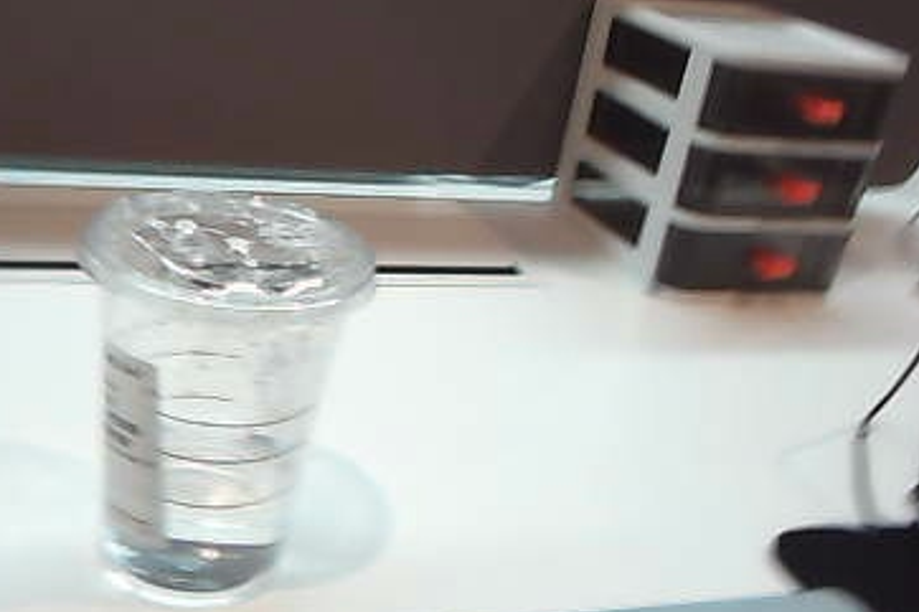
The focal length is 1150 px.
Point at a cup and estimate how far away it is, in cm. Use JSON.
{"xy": [229, 290], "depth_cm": 34.2}
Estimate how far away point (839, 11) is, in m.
0.85
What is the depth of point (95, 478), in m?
0.45
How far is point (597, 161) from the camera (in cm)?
78.5
